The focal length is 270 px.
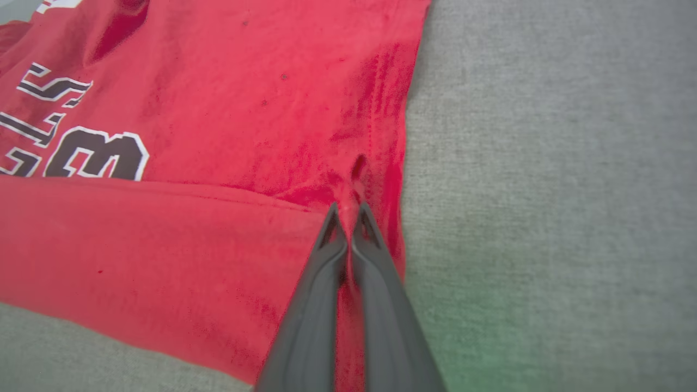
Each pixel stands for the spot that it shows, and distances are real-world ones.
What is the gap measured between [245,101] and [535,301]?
0.161 meters

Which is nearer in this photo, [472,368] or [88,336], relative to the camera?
[472,368]

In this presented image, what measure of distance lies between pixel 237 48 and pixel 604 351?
0.736 ft

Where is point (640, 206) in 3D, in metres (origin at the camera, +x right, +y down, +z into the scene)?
(0.114, 0.006, 0.098)

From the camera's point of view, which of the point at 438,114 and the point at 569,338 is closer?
the point at 569,338

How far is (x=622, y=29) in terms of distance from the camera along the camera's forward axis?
0.125 metres

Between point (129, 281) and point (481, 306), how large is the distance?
0.158m

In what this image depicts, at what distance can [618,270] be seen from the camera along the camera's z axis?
0.304 ft

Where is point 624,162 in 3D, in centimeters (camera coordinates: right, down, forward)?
(11.3, -1.2, 10.4)

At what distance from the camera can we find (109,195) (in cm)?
13.7

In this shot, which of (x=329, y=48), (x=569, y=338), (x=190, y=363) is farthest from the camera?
(x=329, y=48)

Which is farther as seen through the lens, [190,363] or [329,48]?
[329,48]

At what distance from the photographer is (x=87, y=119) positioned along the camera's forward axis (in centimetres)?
16.6

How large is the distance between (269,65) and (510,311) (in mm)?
166

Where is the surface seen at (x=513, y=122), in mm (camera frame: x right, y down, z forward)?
(74, -31, 117)

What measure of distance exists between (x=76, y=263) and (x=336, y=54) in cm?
17.7

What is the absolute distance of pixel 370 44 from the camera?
0.135 meters

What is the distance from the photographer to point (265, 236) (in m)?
0.117

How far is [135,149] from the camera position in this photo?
14.7cm

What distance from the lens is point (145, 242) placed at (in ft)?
0.421

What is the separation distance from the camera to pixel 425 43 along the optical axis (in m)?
0.140

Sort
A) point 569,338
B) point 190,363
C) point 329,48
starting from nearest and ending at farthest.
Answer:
point 569,338 < point 190,363 < point 329,48

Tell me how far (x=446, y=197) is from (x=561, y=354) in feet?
0.223
